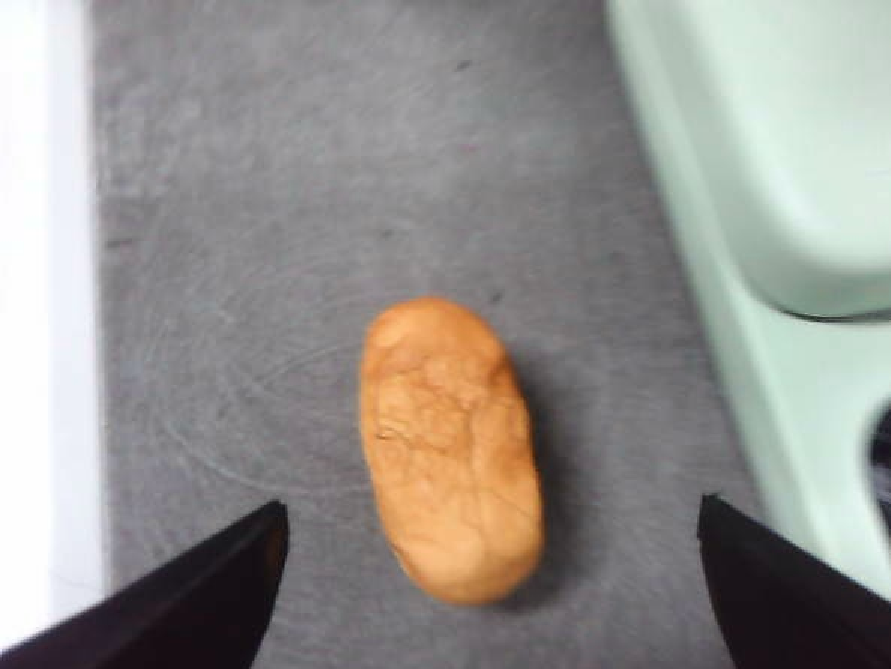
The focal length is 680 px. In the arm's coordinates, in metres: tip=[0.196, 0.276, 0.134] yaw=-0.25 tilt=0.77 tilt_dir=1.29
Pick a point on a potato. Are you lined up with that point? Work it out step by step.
Potato: pixel (448, 448)
Where the gripper would land, going straight down: (484, 562)
Error right in the image ≈ -0.011 m
Error up in the image ≈ 0.030 m
Image right, in the arm's axes = (cos(yaw), sin(yaw)) = (cos(-0.25), sin(-0.25)) = (0.969, -0.247)
Image up, in the arm's axes = (-sin(yaw), cos(yaw)) = (0.247, 0.969)
Move = error right × image right + error up × image up = -0.011 × (0.969, -0.247) + 0.030 × (0.247, 0.969) = (-0.003, 0.032) m
Target = tip + move = (0.196, 0.276) + (-0.003, 0.032) = (0.193, 0.308) m
Length of the move = √((-0.003)² + 0.032²) = 0.032 m
Lined up (within 0.02 m)? 0.032 ≥ 0.02, so no
